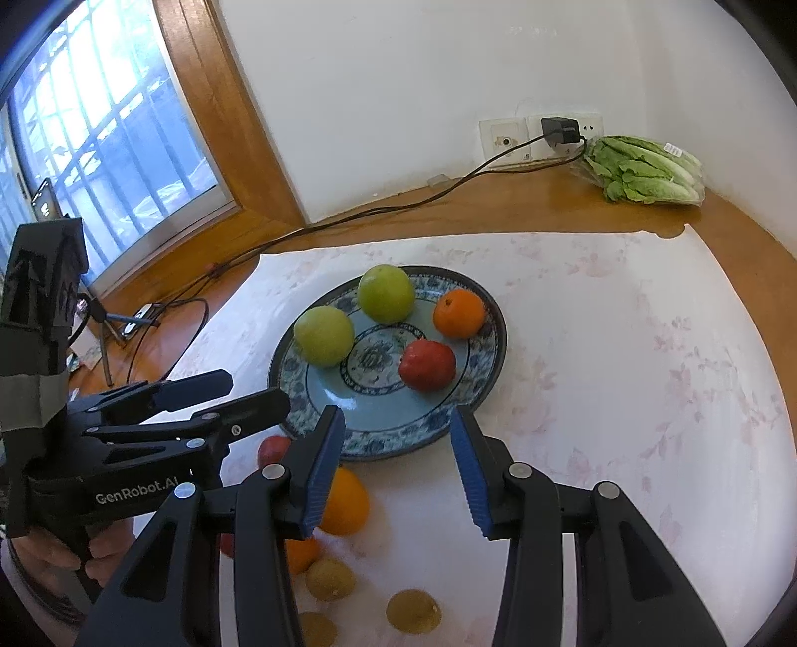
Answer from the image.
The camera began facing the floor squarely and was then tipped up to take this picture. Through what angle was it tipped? 50°
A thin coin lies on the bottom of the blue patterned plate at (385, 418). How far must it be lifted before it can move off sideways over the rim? 0.015 meters
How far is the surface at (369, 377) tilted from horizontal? 1°
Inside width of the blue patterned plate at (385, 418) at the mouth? 0.164 meters
